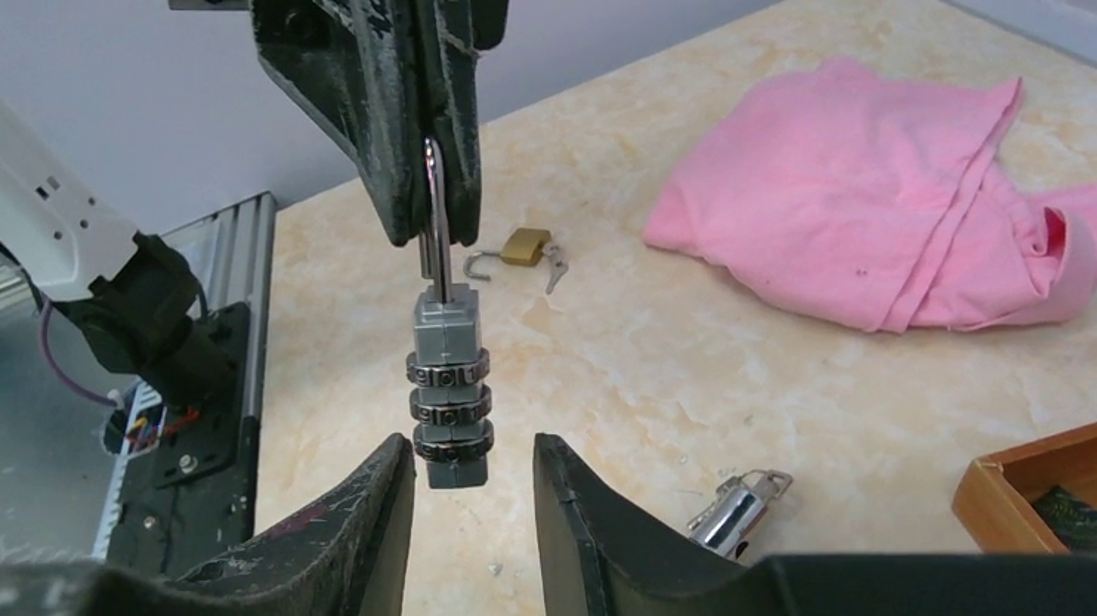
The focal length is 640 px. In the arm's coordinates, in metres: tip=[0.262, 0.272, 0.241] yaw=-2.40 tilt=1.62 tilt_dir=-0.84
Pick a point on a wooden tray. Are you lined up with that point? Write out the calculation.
Wooden tray: pixel (1071, 461)
Where the gripper would land if lowered straight down: (477, 447)
Offset right in the image ≈ 0.223 m
Offset up in the image ≈ 0.075 m, after correcting for the viewing angle (in raw pixels, the point is below the landing spot)
Image right, in the arm's axes = (cos(yaw), sin(yaw)) = (cos(-2.40), sin(-2.40)) = (-0.737, -0.675)
Image up, in the arm's axes = (-sin(yaw), cos(yaw)) = (0.675, -0.737)
Move = offset right × image right + offset up × image up = 0.223 × (-0.737, -0.675) + 0.075 × (0.675, -0.737) = (-0.114, -0.206) m
Target = tip + move = (0.262, 0.272) + (-0.114, -0.206) = (0.148, 0.066) m
Length of the move = √((-0.114)² + (-0.206)²) = 0.235 m
Lined up (within 0.02 m)? 0.235 ≥ 0.02, so no
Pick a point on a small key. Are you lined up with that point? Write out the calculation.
Small key: pixel (552, 251)
Where the gripper would land if lowered straight down: (477, 447)
Offset right in the image ≈ -0.005 m, after correcting for the viewing angle (in raw pixels, the point is right of the landing spot)
Offset up in the image ≈ 0.348 m
Image right, in the arm's axes = (cos(yaw), sin(yaw)) = (cos(-2.40), sin(-2.40)) = (-0.737, -0.675)
Image up, in the arm's axes = (-sin(yaw), cos(yaw)) = (0.675, -0.737)
Move = offset right × image right + offset up × image up = -0.005 × (-0.737, -0.675) + 0.348 × (0.675, -0.737) = (0.239, -0.253) m
Target = tip + move = (0.262, 0.272) + (0.239, -0.253) = (0.501, 0.019) m
Length of the move = √(0.239² + (-0.253)²) = 0.348 m
Lined up (within 0.02 m)? 0.348 ≥ 0.02, so no
